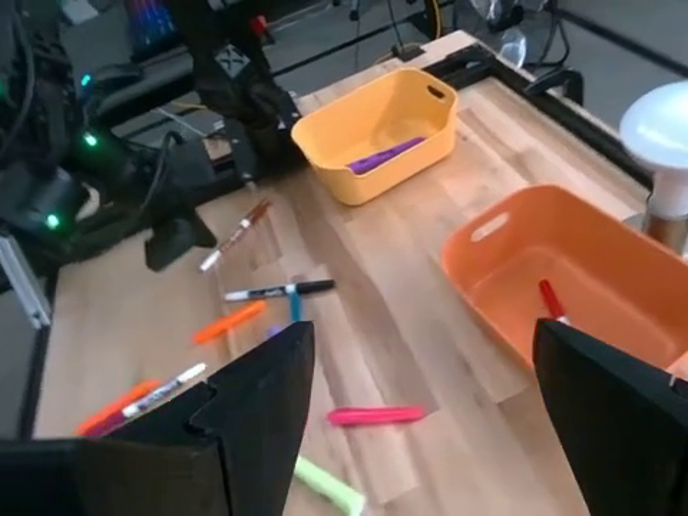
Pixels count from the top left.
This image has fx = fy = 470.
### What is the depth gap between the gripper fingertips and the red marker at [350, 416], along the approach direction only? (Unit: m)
0.244 metres.

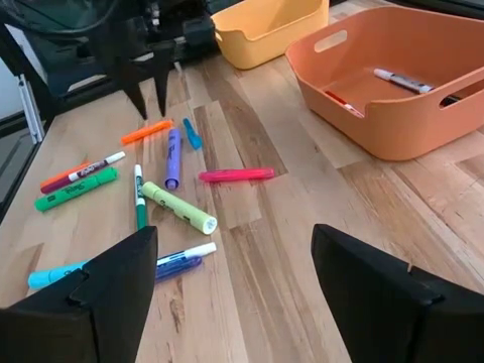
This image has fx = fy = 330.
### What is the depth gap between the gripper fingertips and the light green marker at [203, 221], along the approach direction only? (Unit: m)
0.195 metres.

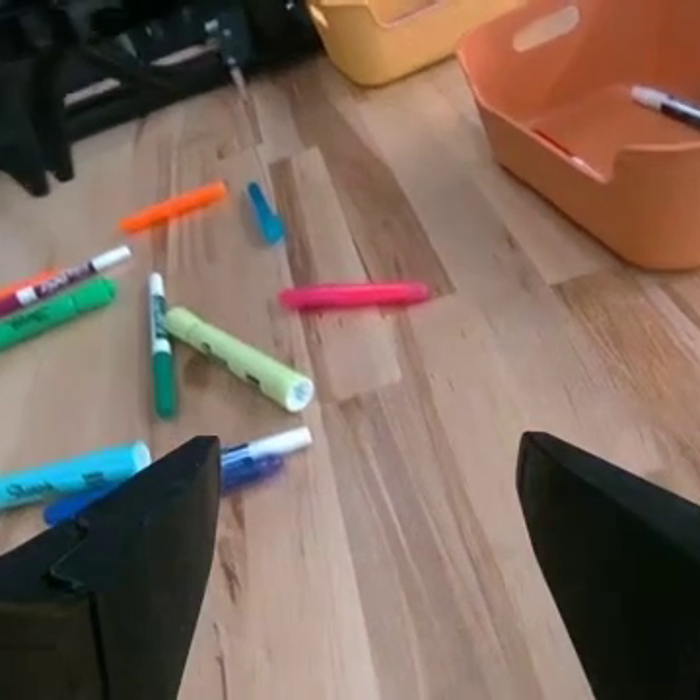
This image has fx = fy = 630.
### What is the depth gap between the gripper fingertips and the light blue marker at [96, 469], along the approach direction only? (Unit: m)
0.177 metres.

